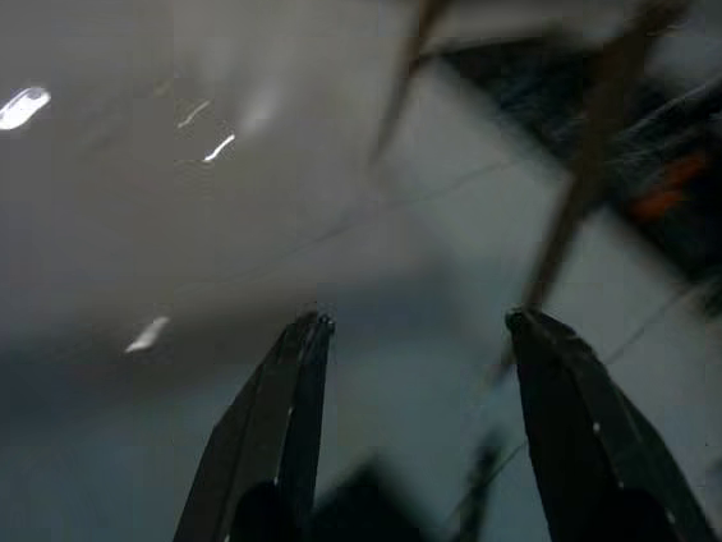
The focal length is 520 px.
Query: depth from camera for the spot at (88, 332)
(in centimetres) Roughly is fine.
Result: The camera is 88 centimetres from the spot at (88, 332).
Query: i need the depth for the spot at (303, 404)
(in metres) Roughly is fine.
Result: Estimated at 0.08 metres.
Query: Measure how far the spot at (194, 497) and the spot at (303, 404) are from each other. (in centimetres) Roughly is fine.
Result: approx 2 centimetres
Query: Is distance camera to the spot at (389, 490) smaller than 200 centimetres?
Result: yes
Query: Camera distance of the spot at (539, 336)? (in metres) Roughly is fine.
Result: Roughly 0.10 metres.
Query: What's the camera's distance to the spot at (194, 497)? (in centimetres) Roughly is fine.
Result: Around 7 centimetres.
